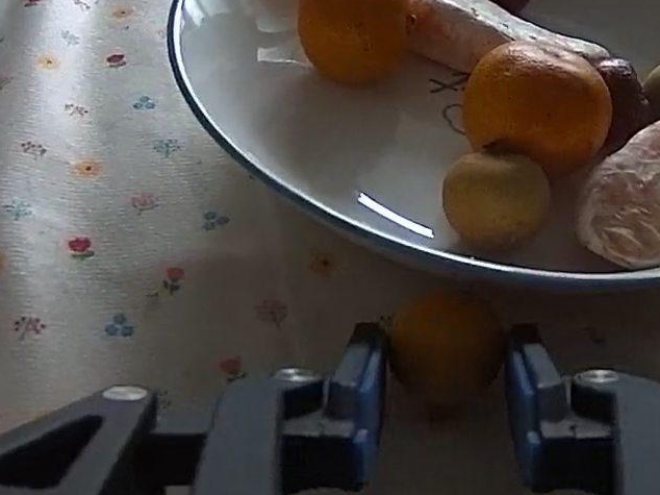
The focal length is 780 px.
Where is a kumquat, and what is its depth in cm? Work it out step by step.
Location: (447, 346)
Edge pixels: (403, 385), (489, 305)
Span in the image = √((489 − 403)² + (385 − 305)²) = 117 px
Physical span ≈ 2.3 cm
Distance from the camera = focal length × physical span / span in the image = 780 × 2.3 / 117 = 15.3 cm
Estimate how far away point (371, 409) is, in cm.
10.7
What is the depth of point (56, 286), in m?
0.176
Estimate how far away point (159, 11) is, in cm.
27.6
